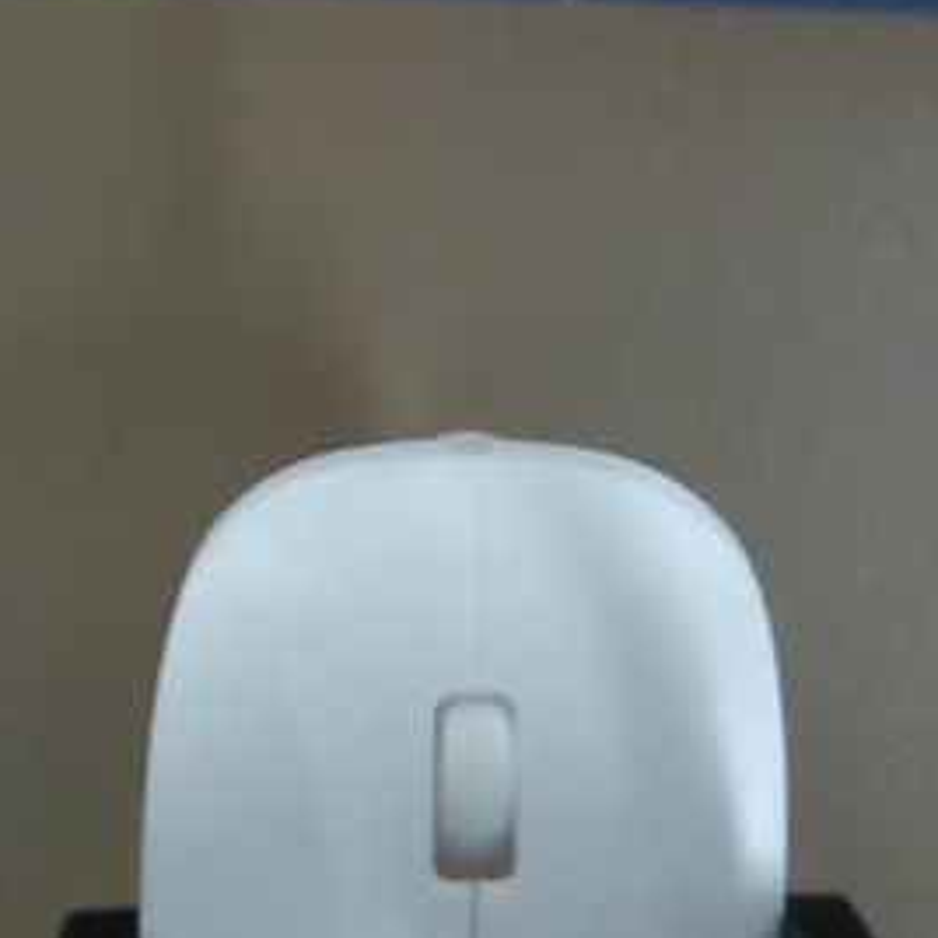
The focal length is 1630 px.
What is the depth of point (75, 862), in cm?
19.2
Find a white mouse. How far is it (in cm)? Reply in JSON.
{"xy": [460, 890], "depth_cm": 14.4}
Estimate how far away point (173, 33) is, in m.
0.173
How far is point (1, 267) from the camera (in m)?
0.177
